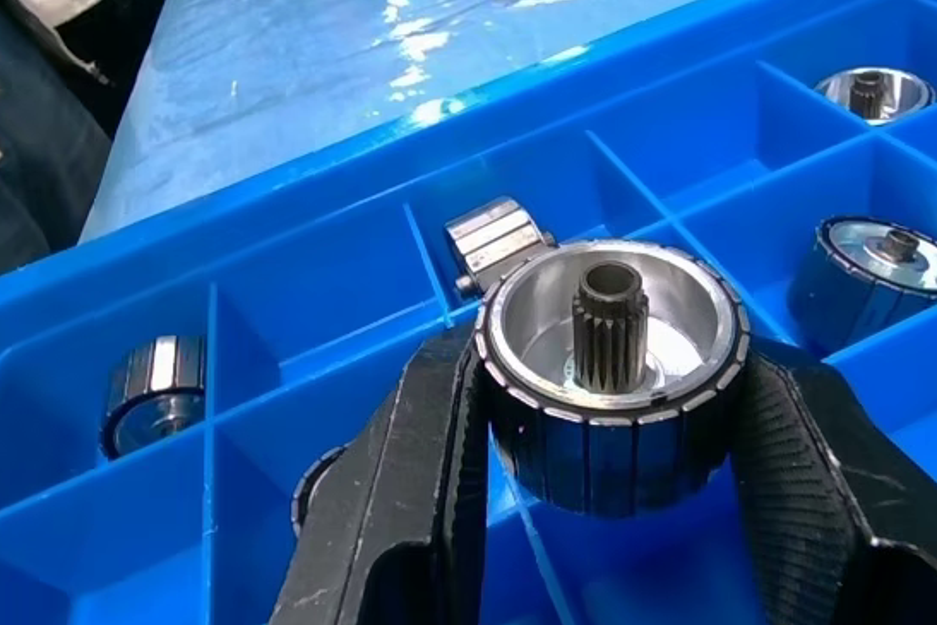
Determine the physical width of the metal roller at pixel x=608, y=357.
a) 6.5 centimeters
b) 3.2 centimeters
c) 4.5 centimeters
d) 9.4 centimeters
b
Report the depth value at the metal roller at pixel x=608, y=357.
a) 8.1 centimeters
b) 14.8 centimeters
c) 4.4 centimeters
a
